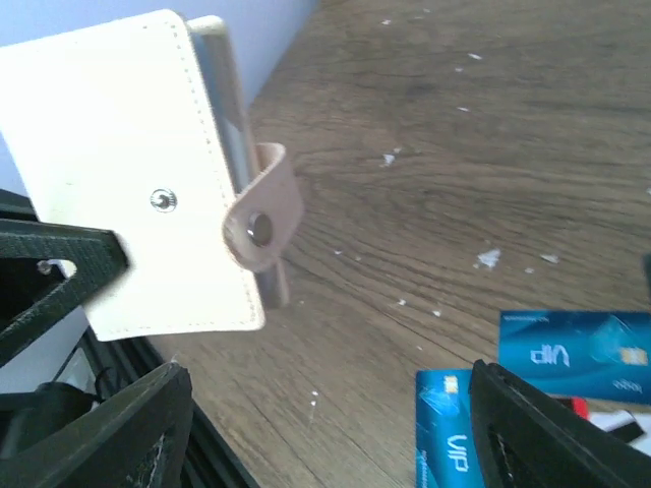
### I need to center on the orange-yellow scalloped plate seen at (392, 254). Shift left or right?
not in this picture

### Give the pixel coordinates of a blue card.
(570, 351)

